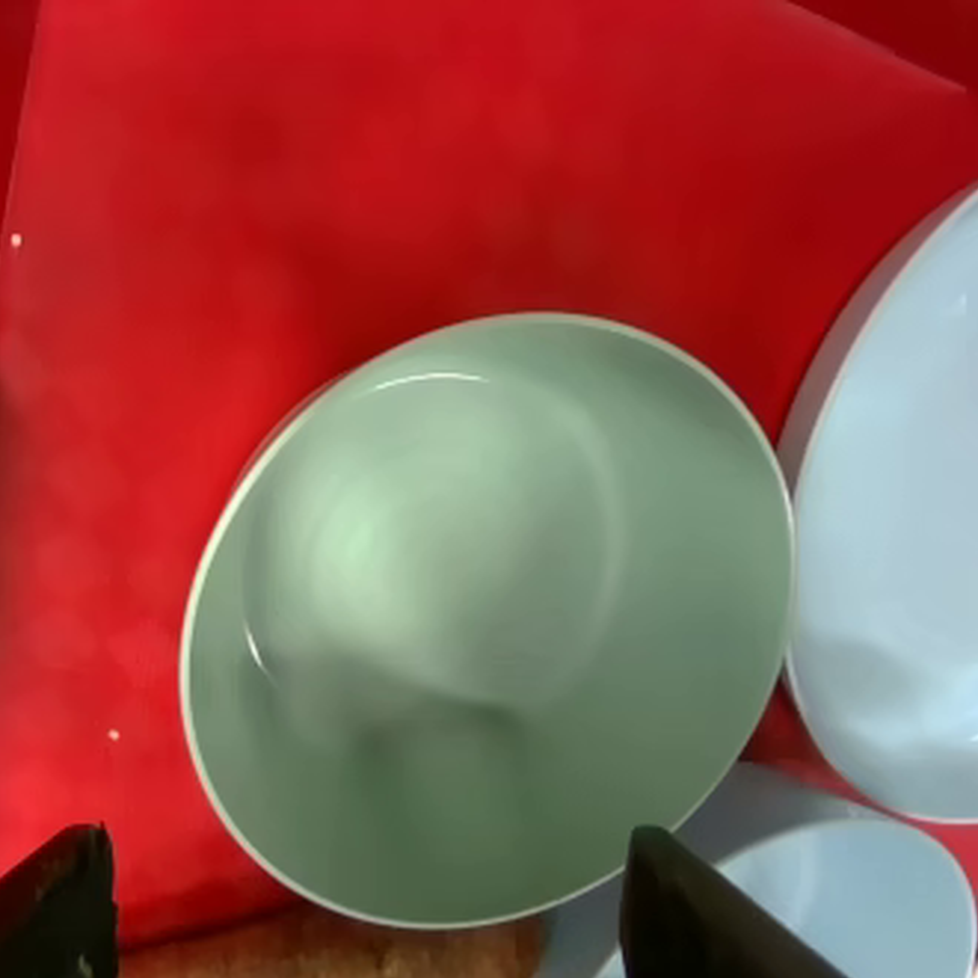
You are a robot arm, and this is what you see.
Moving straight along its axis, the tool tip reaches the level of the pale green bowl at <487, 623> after 12.0 centimetres.
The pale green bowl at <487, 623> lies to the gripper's right.
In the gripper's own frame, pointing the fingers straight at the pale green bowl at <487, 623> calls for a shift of 2.6 centimetres right and 4.4 centimetres down.
